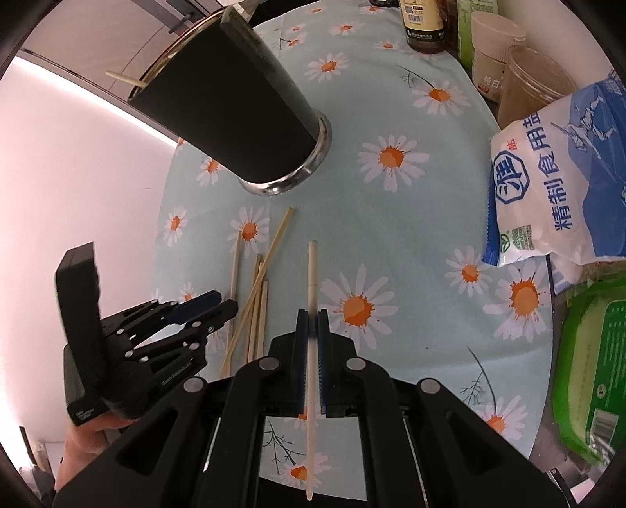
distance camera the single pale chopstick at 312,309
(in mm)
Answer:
I'd say 123mm.
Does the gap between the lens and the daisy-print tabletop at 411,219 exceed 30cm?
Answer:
no
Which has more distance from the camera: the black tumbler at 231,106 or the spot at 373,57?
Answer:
The farther one is the spot at 373,57.
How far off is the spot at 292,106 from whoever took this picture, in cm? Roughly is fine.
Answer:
Roughly 17cm from the viewpoint.
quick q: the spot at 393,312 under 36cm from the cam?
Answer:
yes
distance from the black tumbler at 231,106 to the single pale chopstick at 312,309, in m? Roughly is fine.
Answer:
That's roughly 0.14m.
